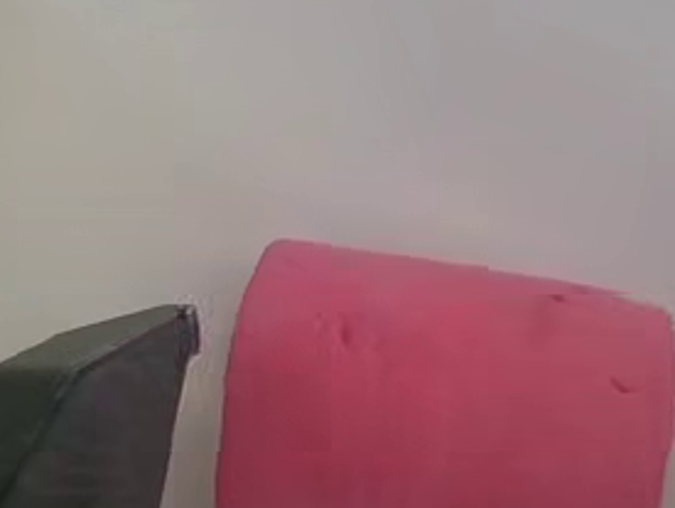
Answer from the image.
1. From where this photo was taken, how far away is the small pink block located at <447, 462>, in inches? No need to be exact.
That's 4 inches.
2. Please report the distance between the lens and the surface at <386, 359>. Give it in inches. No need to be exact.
About 4 inches from the camera.
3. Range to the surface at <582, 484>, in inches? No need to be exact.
4 inches.
